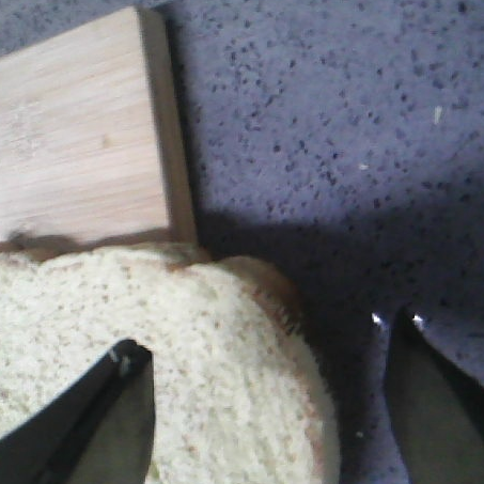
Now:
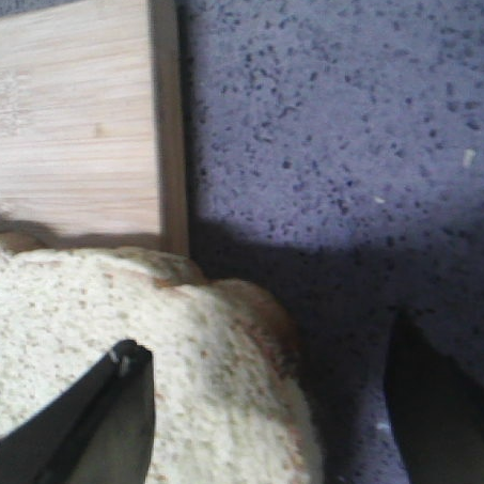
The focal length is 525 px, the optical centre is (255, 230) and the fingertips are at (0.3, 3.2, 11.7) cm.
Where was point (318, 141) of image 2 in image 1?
[303, 122]
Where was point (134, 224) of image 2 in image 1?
[144, 222]
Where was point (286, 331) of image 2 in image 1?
[289, 294]
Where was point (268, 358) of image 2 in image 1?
[274, 318]
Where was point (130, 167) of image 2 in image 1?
[137, 170]
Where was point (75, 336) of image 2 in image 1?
[101, 329]
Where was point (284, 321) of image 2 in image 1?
[287, 285]
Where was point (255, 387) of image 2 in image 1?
[265, 347]
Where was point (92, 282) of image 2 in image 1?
[112, 277]
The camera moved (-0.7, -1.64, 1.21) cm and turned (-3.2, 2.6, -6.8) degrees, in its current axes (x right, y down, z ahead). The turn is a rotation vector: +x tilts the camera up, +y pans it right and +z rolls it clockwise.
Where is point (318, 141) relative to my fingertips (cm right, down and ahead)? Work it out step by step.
In image 1: (303, 122)
Lens distortion: small
Without the rotation = (303, 122) rotated by (3.2, -2.6, 6.8) degrees = (294, 97)
Disparity in y = 97 - 141 = -44 px
Pixels from centre = 97 - 230 = -133 px
Depth = (focal length * move down - pixels from centre * move ahead) / disparity = (525 * (-1.64) - (-133) * 1.21) / (-44) = (-861 - (-160.93)) / (-44) = -700.07 / (-44) = 15.9 cm
Right of the camera = (x - centre x) * depth / focal length = (318 - 255) * 15.9 / 525 = 1.9 cm
Down from the camera = (y - centre y) * depth / focal length = (141 - 230) * 15.9 / 525 = -2.7 cm
From the fingertips = (right, down, depth) - fingertips = (1.9, -2.7, 15.9) - (0.3, 3.2, 11.7) = (1.6, -5.9, 4.2) cm
Between the fingers? no
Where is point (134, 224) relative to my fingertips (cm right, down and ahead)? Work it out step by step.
In image 1: (144, 222)
Lens distortion: small
Without the rotation = (144, 222) rotated by (3.2, -2.6, 6.8) degrees = (122, 178)
Disparity in y = 178 - 224 = -46 px
Pixels from centre = 178 - 230 = -52 px
Depth = (focal length * move down - pixels from centre * move ahead) / disparity = (525 * (-1.64) - (-52) * 1.21) / (-46) = (-861 - (-62.92)) / (-46) = -798.08 / (-46) = 17.3 cm
Right of the camera = (x - centre x) * depth / focal length = (134 - 255) * 17.3 / 525 = -4.0 cm
Down from the camera = (y - centre y) * depth / focal length = (224 - 230) * 17.3 / 525 = -0.2 cm
From the fingertips = (right, down, depth) - fingertips = (-4.0, -0.2, 17.3) - (0.3, 3.2, 11.7) = (-4.3, -3.4, 5.6) cm
Between the fingers? no
